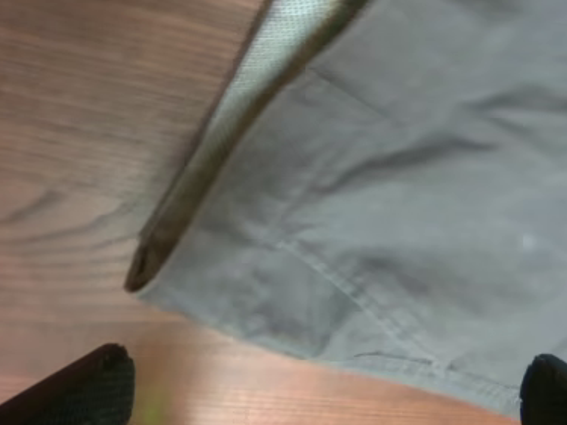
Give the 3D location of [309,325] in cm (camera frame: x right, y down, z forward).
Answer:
(1.4, 6.1, 26.7)

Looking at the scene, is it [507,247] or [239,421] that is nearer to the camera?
[507,247]

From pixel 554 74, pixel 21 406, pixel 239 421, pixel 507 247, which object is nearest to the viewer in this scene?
pixel 21 406

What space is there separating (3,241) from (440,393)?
260 millimetres

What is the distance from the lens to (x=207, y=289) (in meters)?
0.250

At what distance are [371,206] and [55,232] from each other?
0.142 meters

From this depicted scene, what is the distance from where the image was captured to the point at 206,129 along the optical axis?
0.202 meters

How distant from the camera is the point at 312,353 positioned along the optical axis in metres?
0.280

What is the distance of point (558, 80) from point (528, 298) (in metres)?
0.128

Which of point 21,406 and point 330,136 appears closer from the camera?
point 21,406

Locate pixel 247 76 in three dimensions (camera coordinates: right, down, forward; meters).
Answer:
(-0.014, -0.053, 0.191)

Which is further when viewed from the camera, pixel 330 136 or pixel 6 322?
pixel 6 322

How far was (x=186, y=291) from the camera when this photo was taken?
9.82 inches

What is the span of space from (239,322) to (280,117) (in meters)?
0.118

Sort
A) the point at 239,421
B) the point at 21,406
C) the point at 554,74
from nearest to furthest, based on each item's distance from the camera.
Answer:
the point at 21,406, the point at 554,74, the point at 239,421

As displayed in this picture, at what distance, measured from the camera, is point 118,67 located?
187 millimetres

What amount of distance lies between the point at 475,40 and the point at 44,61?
0.533 ft

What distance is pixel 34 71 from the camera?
0.615ft

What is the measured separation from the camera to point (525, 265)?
25.1 cm

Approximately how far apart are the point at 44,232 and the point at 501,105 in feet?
0.678

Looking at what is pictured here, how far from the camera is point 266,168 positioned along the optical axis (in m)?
0.213

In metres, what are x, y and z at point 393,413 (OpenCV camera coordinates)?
(0.072, 0.131, 0.317)

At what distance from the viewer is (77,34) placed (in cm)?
18.0
